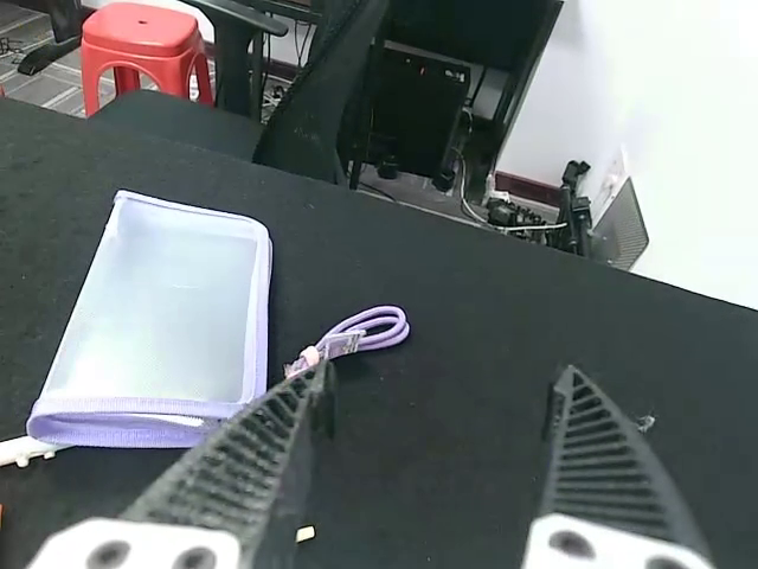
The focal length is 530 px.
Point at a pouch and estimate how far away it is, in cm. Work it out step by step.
Pixel: (165, 321)
Edges: (71, 314), (267, 355)
Size in the image = √((267 − 71)² + (355 − 314)²) = 200 px
Real size ≈ 13.7 cm
Distance from the camera = focal length × real size ÷ size in the image = 530 × 13.7 ÷ 200 = 36.3 cm
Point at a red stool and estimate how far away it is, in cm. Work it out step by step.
Pixel: (148, 40)
Edges: (81, 61), (203, 50)
Size in the image = √((203 − 81)² + (61 − 50)²) = 122 px
Real size ≈ 37.5 cm
Distance from the camera = focal length × real size ÷ size in the image = 530 × 37.5 ÷ 122 = 162.9 cm
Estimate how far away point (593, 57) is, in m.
1.683
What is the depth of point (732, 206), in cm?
96.9
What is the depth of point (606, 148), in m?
1.740
